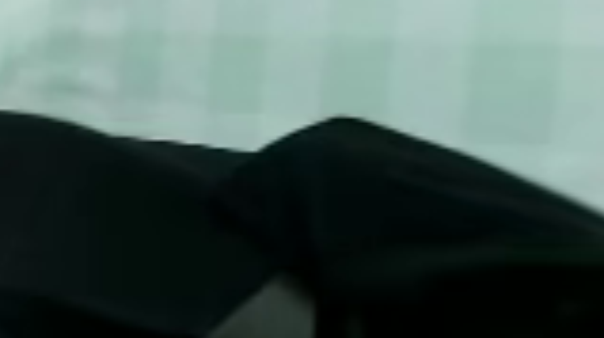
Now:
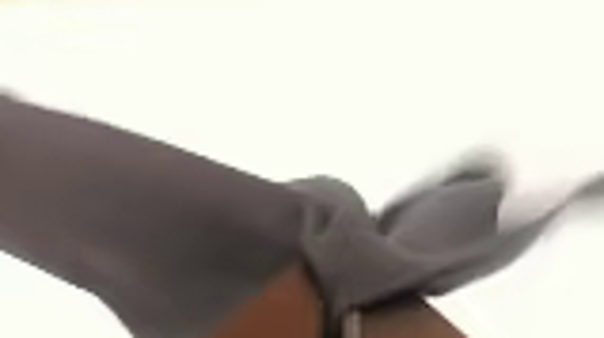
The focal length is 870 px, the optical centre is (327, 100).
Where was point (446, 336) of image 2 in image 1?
on the gripper
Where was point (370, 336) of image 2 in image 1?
on the gripper
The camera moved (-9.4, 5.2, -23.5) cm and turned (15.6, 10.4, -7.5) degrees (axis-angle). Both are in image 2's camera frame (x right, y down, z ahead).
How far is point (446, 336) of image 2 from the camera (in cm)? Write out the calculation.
Same point in image 1: it moves with the camera, so can't triangulate
Depth ≈ 14.3 cm
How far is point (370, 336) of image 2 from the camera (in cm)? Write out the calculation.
Same point in image 1: it moves with the camera, so can't triangulate
Depth ≈ 15.1 cm
